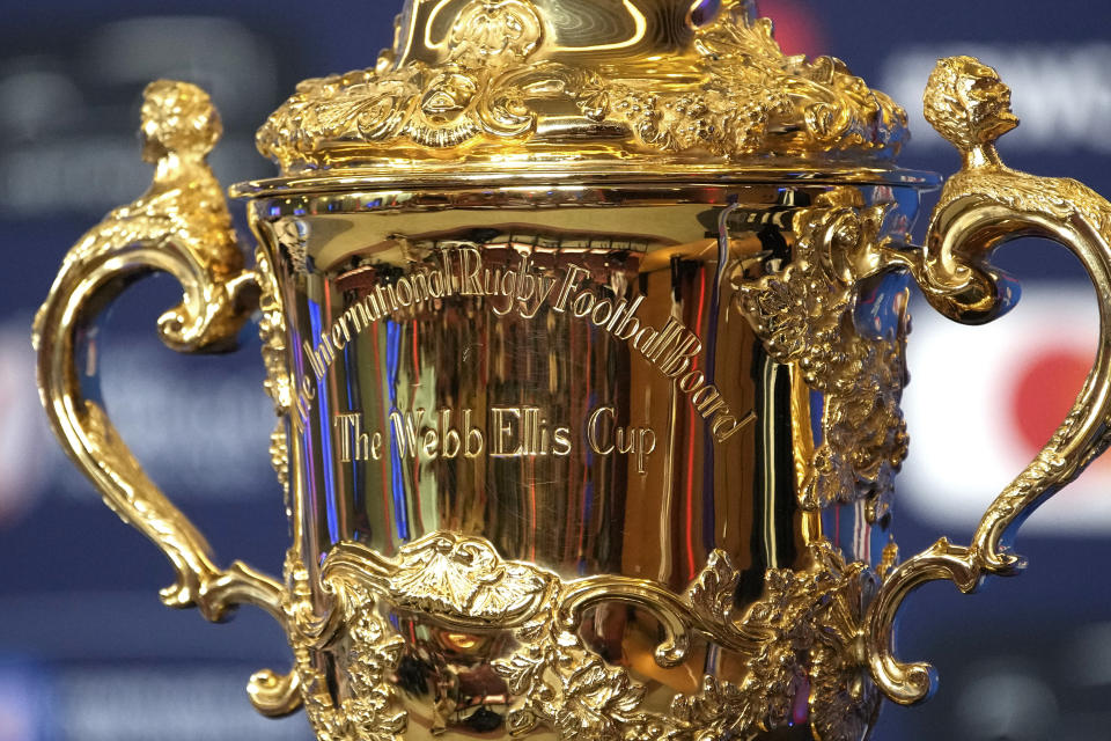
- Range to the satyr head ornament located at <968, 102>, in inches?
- 17.2 in
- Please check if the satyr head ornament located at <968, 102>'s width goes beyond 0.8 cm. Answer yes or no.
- yes
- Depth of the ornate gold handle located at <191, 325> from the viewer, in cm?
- 49.0 cm
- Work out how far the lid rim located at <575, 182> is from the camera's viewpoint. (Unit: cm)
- 41.6 cm
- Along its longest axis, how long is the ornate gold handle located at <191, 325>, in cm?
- 14.0 cm
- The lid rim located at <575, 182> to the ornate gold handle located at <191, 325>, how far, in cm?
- 11.5 cm
